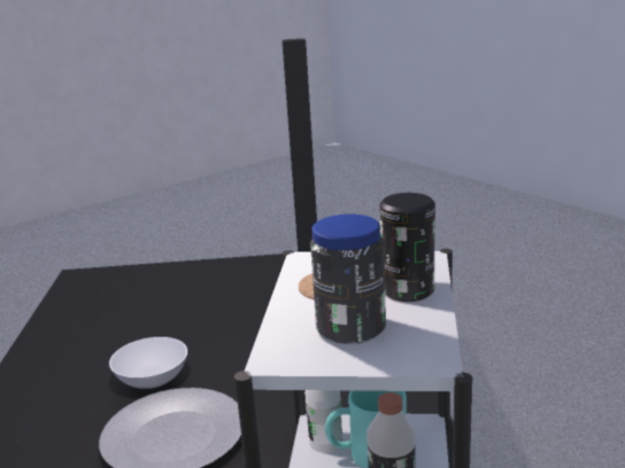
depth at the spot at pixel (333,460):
104.0 cm.
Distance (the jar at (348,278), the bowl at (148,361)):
69.7 cm.
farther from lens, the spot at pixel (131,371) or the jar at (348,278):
The spot at pixel (131,371).
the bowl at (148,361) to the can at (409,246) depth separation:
48.9 cm.
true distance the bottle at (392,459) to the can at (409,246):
26.9 cm.
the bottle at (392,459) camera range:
89.2 cm.
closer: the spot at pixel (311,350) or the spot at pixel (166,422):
The spot at pixel (311,350).
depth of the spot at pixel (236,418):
115.4 cm.
